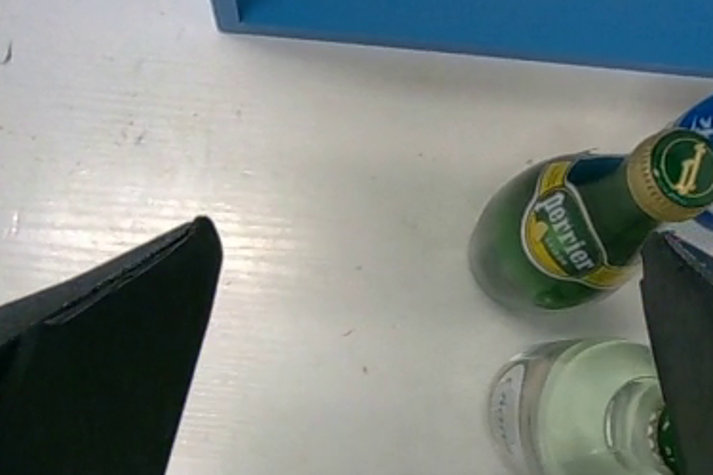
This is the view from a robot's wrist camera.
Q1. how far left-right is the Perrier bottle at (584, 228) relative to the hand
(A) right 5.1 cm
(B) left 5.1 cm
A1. A

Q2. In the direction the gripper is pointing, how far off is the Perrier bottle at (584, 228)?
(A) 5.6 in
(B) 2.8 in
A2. B

